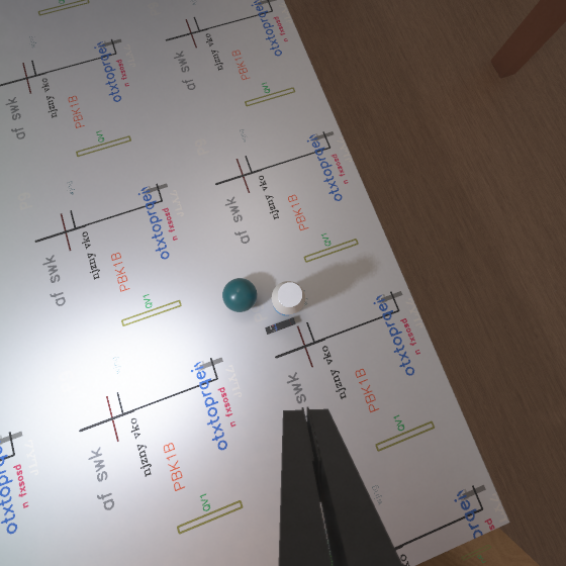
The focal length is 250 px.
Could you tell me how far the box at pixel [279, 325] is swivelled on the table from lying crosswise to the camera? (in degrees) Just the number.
20
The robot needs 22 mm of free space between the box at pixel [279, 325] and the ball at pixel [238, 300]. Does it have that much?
yes
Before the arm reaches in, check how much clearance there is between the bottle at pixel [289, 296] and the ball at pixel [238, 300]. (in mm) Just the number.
26
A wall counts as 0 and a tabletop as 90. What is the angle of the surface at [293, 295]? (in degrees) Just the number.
90
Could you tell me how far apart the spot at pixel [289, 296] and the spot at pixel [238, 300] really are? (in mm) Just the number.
114
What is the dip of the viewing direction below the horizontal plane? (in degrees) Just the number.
81
